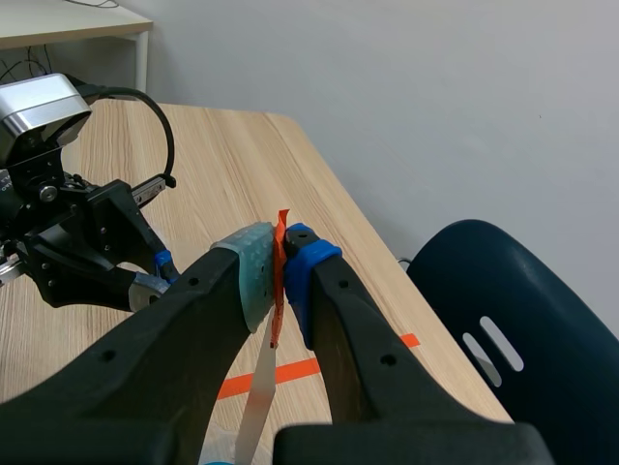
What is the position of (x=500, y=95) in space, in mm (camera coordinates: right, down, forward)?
(463, -338, 938)

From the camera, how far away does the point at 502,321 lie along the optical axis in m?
0.694

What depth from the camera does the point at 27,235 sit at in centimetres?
20.7

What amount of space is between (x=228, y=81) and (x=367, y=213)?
0.627 m

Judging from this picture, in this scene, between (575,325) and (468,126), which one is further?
(468,126)

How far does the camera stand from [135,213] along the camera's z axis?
0.245 m

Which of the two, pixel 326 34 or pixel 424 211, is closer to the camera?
pixel 326 34

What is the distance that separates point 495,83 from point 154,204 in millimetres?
843

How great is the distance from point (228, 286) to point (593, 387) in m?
0.682

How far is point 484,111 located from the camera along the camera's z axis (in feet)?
3.192

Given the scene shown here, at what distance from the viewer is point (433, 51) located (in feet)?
3.139

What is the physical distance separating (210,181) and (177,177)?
2.24 inches

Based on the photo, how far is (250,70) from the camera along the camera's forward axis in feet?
3.875

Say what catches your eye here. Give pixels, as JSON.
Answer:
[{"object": "orange strip", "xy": [280, 224]}]

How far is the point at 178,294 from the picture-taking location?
3.23 inches

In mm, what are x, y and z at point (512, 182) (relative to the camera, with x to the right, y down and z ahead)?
(535, -130, 1023)

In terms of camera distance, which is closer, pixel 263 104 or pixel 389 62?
pixel 389 62

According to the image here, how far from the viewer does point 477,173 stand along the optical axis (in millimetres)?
1054
